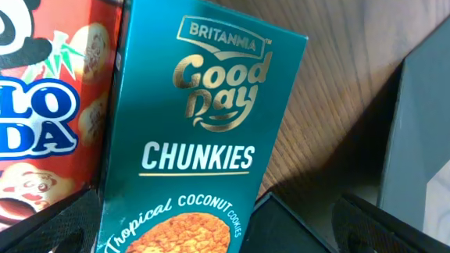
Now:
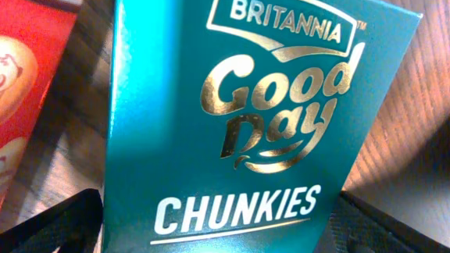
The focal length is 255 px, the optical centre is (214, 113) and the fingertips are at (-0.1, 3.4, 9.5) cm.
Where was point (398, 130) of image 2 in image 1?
[314, 133]
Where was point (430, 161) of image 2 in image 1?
[345, 160]
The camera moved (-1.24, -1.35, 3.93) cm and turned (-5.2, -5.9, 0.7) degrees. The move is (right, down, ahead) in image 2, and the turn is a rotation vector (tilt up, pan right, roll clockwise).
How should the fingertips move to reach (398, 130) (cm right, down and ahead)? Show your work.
In image 1: (314, 133)
Lens distortion: small
With the camera's turn undone = (314, 133) rotated by (5.2, 5.9, -0.7) degrees = (345, 109)
Shift in x = 345 - 398 = -53 px
Pixels from centre = 345 - 214 = 131 px
Depth = (focal length · move right - pixels from centre · move ahead) / shift = (255 · (-1.24) - 131 · 3.93) / (-53) = (-316.2 - 514.83) / (-53) = -831.03 / (-53) = 15.7 cm
Right of the camera ≈ 11.5 cm
Down from the camera ≈ 1.1 cm
From the fingertips = (right, down, depth) - fingertips = (11.5, 1.1, 15.7) - (-0.1, 3.4, 9.5) = (11.6, -2.3, 6.2) cm
Between the fingers? no
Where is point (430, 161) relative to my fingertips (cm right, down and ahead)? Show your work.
In image 1: (345, 160)
Lens distortion: small
With the camera's turn undone = (345, 160) rotated by (5.2, 5.9, -0.7) degrees = (379, 137)
Shift in x = 379 - 430 = -51 px
Pixels from centre = 379 - 214 = 165 px
Depth = (focal length · move right - pixels from centre · move ahead) / shift = (255 · (-1.24) - 165 · 3.93) / (-51) = (-316.2 - 648.45) / (-51) = -964.65 / (-51) = 18.9 cm
Right of the camera ≈ 16.3 cm
Down from the camera ≈ 3.6 cm
From the fingertips = (right, down, depth) - fingertips = (16.3, 3.6, 18.9) - (-0.1, 3.4, 9.5) = (16.4, 0.2, 9.4) cm
Between the fingers? no
